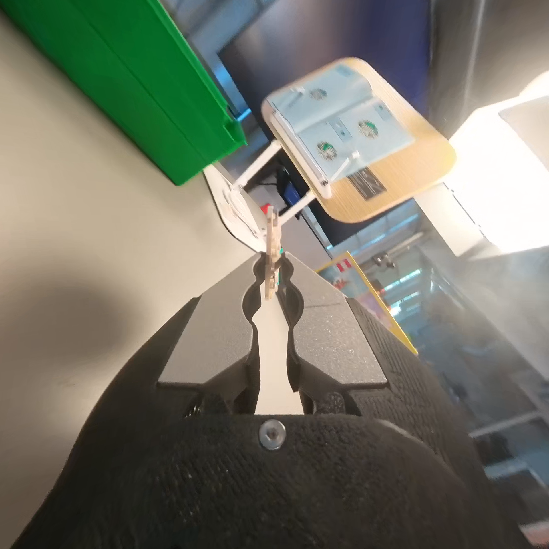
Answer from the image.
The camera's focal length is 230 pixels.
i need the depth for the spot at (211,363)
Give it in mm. Depth: 69 millimetres.
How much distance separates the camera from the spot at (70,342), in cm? Close to 11 centimetres.
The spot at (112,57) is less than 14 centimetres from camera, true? No.
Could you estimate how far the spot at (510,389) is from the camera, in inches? 165 inches or so.
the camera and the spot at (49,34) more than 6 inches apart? Yes.
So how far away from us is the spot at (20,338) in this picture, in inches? I'd say 4 inches.
